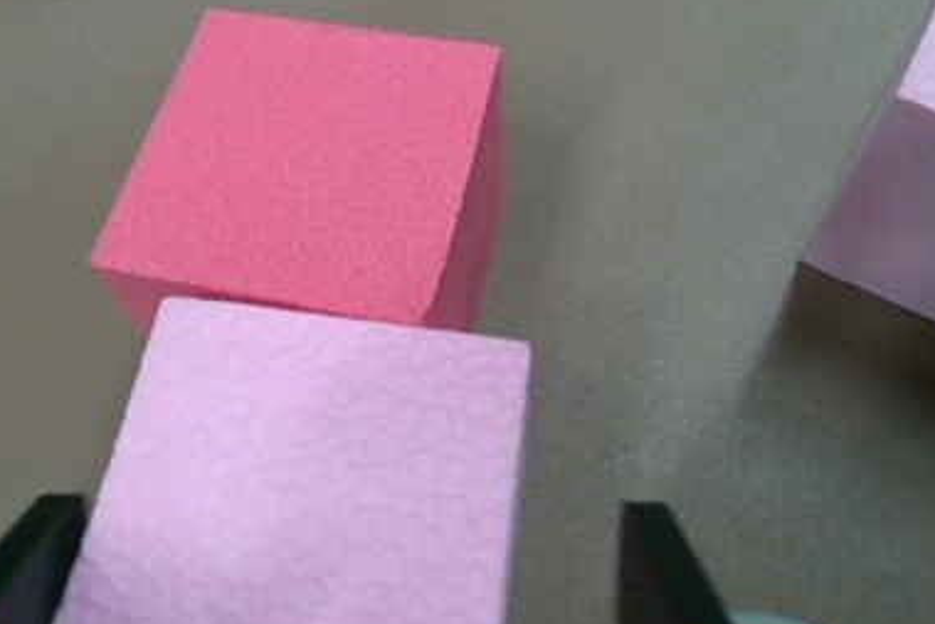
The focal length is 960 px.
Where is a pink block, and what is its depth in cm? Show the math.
Location: (289, 583)
Endpoints: (95, 511), (506, 564)
Apparent size = sqrt((506 - 95)^2 + (564 - 511)^2) = 414 px
Actual size: about 6.0 cm
Distance = focal length * actual size / apparent size = 960 * 6.0 / 414 = 13.9 cm
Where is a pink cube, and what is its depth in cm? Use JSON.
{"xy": [317, 171], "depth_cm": 17.0}
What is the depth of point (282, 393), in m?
0.15
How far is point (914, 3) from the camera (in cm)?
24.8
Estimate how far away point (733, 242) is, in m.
0.22
